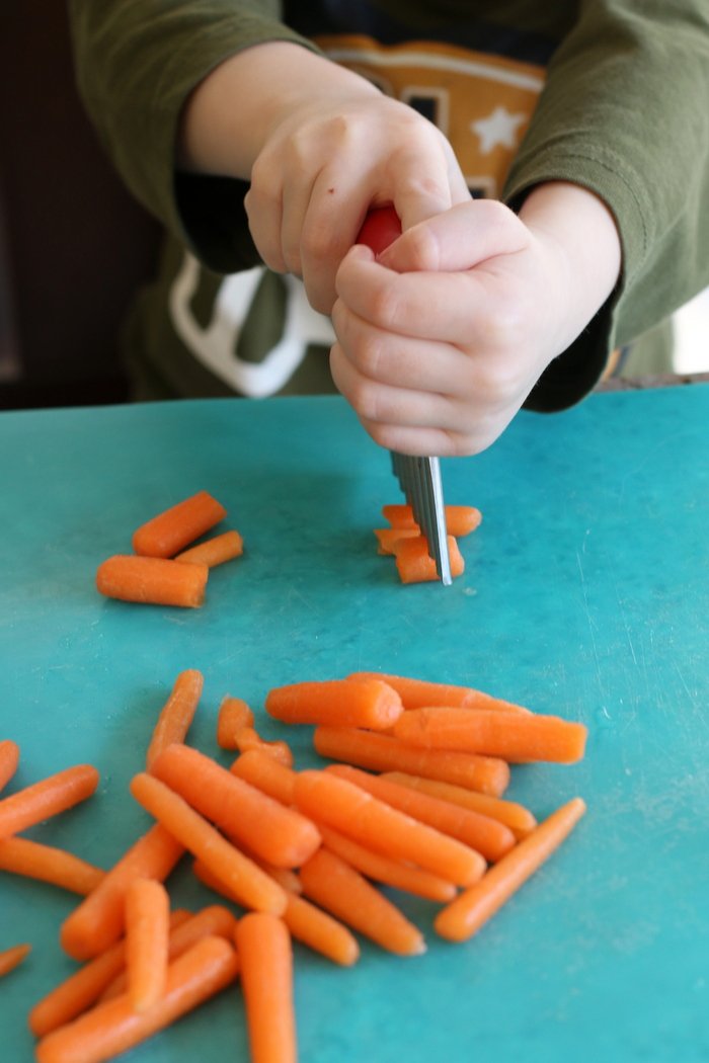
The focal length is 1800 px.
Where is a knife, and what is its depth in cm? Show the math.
Pixel: (408, 465)
Endpoints: (373, 210), (447, 586)
Size in pixels = √((447 - 373)² + (586 - 210)²) = 383 px
Real size ≈ 12.4 cm
Depth = focal length · real size / size in pixels = 1800 · 12.4 / 383 = 58.3 cm
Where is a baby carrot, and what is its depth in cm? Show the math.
Pixel: (411, 759)
Endpoints: (314, 738), (507, 781)
Size in pixels = √((507 - 314)² + (781 - 738)²) = 198 px
Real size ≈ 5.6 cm
Depth = focal length · real size / size in pixels = 1800 · 5.6 / 198 = 50.9 cm
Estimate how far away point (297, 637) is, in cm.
57.1
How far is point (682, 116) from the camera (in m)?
0.663
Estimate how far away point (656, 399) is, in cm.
69.9
